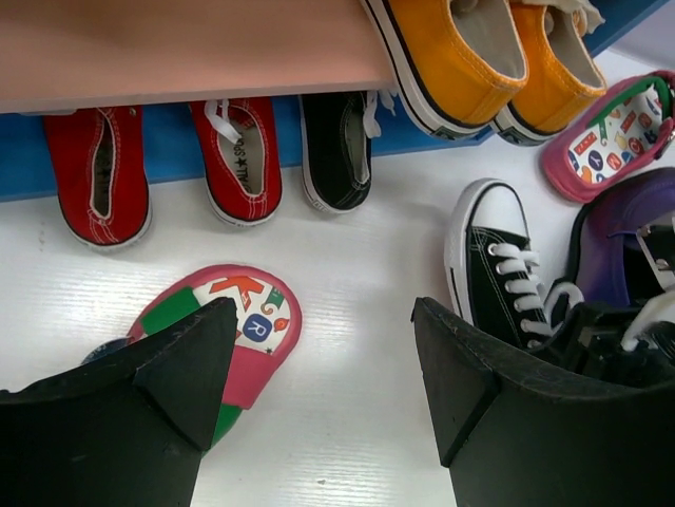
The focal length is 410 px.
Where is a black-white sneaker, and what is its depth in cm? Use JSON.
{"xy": [498, 295], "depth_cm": 33.2}
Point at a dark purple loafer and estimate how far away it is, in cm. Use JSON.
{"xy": [619, 263], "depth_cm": 41.3}
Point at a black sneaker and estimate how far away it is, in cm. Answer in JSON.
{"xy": [339, 124], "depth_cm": 35.8}
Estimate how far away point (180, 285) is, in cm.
33.8
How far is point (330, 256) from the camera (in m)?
0.408
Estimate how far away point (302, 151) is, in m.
0.403
